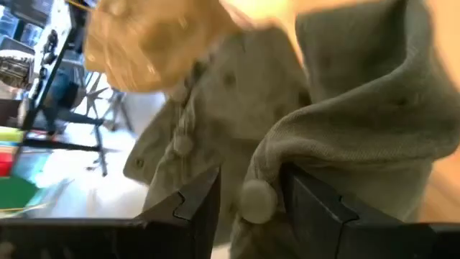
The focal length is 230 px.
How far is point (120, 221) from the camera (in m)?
0.04
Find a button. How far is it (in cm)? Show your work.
Pixel: (182, 144)
Endpoints: (183, 135), (183, 156)
Size in pixels = 156 - 135 = 21 px
Actual size ≈ 1.6 cm
Depth = focal length × actual size / size in pixels = 230 × 1.6 / 21 = 17.5 cm
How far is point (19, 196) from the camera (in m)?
3.26
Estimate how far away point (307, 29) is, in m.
0.12
